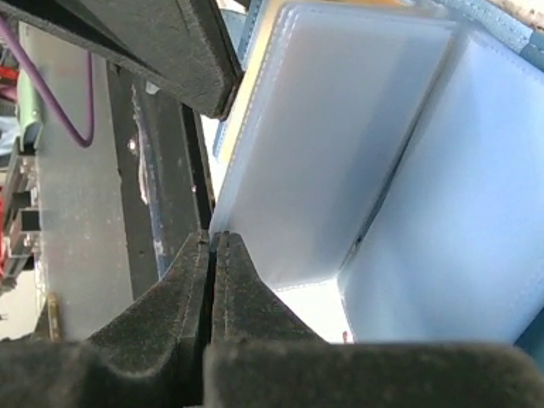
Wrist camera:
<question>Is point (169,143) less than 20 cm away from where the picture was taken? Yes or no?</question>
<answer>No</answer>
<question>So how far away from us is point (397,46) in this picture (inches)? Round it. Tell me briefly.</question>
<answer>The distance from the camera to point (397,46) is 5 in.</answer>
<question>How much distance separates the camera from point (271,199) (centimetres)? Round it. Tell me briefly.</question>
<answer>Point (271,199) is at a depth of 14 cm.</answer>
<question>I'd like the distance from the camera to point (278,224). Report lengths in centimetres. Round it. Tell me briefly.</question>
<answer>The distance from the camera to point (278,224) is 15 cm.</answer>
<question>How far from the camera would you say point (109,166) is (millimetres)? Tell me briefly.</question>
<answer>Point (109,166) is at a depth of 462 mm.</answer>
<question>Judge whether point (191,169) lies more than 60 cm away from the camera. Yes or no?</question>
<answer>No</answer>
